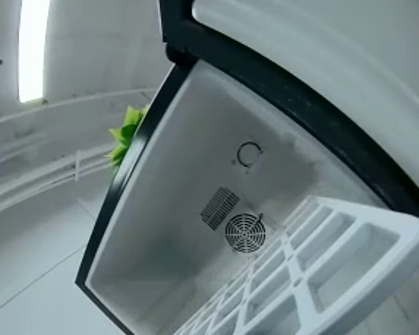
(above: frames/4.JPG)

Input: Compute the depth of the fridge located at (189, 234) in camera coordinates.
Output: Roughly 47.7 centimeters.
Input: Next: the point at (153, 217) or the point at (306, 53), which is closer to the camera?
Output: That's the point at (306, 53).
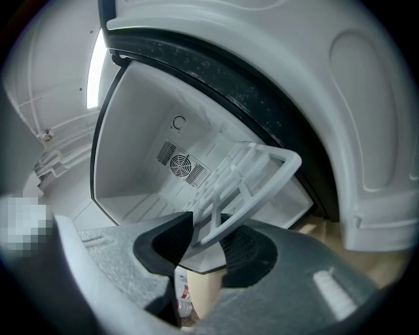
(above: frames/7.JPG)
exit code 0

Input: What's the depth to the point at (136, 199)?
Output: Maybe 31.2 centimeters.
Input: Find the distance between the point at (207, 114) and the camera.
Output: About 15.8 centimeters from the camera.
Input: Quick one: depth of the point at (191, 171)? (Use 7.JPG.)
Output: Close to 36.1 centimeters.
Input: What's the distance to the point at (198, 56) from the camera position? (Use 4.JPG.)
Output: That's 18.4 centimeters.
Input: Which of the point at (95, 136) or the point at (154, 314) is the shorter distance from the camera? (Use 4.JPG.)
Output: Looks like the point at (154, 314).
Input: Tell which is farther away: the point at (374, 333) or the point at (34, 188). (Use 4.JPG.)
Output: It would be the point at (34, 188).
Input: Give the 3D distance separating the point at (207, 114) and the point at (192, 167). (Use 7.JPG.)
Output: About 22.6 centimeters, straight-line.
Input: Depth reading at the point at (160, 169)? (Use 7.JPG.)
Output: That's 37.6 centimeters.
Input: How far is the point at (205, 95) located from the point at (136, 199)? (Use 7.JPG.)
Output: Somewhere around 39.7 centimeters.
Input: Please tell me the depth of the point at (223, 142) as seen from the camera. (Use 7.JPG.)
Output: The point at (223, 142) sits about 32.5 centimeters away.
